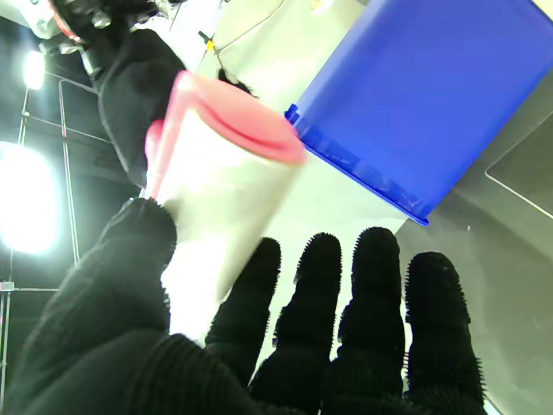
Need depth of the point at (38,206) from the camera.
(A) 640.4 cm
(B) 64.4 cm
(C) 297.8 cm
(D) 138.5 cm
C
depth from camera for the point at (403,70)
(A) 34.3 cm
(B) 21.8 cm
A
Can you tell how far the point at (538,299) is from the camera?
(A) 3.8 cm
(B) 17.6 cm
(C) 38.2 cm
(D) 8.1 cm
C
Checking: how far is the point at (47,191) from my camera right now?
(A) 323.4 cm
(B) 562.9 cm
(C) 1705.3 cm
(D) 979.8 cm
A
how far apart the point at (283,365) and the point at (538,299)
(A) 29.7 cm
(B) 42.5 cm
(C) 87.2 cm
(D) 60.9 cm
B
